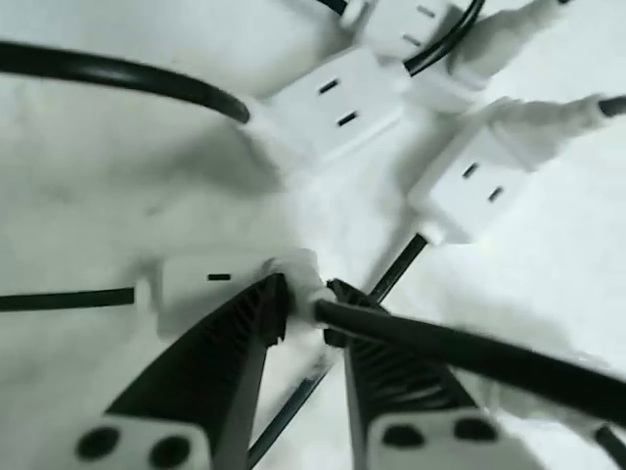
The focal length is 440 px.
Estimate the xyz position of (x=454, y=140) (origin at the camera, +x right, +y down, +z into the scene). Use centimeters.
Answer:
(5.0, -3.6, 16.7)

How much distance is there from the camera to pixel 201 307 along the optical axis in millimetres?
150

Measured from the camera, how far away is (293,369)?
159 mm

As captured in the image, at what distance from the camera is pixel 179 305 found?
14.9 cm

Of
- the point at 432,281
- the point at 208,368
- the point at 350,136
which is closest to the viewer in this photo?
the point at 208,368

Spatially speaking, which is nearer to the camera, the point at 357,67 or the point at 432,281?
the point at 357,67

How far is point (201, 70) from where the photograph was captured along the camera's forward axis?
0.530ft

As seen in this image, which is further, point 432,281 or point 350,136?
point 432,281

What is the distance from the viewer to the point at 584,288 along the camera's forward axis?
0.578 ft

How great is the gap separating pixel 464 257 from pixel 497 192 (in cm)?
2.8

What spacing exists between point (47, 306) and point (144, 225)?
1.62 inches

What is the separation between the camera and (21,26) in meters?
0.15

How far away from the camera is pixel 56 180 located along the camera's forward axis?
0.500 feet

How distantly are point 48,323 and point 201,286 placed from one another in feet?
0.17

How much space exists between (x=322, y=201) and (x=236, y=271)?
0.04m

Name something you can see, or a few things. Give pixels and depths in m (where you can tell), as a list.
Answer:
- white plastic plug (299, 267): 0.147 m
- thick black cable (460, 349)
- outlet socket (196, 283): 0.151 m

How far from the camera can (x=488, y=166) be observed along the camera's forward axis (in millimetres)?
158

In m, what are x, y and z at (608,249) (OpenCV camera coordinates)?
(0.116, 0.006, 0.179)
